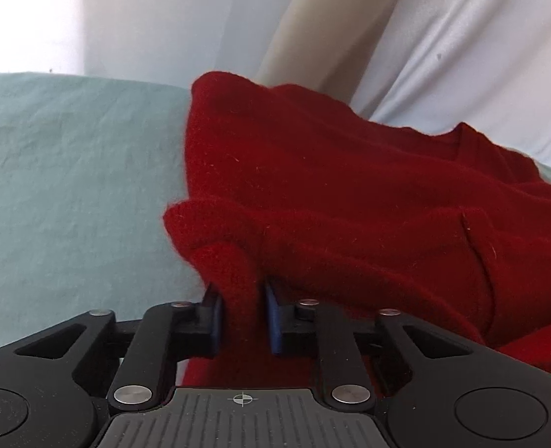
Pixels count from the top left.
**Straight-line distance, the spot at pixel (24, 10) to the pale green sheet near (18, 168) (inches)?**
6.5

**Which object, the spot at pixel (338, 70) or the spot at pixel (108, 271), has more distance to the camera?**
spot at pixel (338, 70)

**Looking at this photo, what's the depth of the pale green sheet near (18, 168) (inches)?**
8.0

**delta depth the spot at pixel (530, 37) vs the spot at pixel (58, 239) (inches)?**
5.0

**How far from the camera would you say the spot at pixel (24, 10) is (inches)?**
9.2

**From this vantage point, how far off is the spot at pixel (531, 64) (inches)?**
13.8

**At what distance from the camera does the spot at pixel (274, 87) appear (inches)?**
12.0

